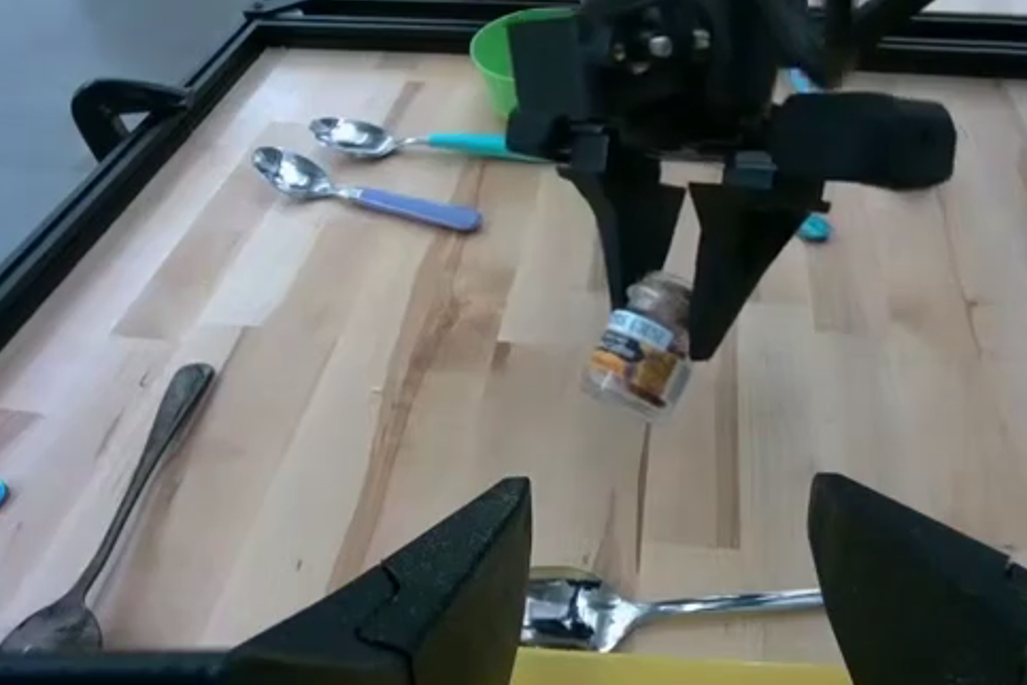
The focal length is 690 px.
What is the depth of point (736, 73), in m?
0.245
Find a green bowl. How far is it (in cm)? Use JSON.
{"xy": [492, 60], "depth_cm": 51.4}
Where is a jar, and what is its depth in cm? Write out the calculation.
Location: (638, 358)
Endpoints: (624, 406), (676, 278)
Span in pixels = √((676 - 624)² + (406 - 278)²) = 138 px
True span ≈ 5.6 cm
Distance = focal length · true span / span in pixels = 690 · 5.6 / 138 = 28.0 cm
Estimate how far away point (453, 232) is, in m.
0.437
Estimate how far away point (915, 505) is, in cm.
31.5
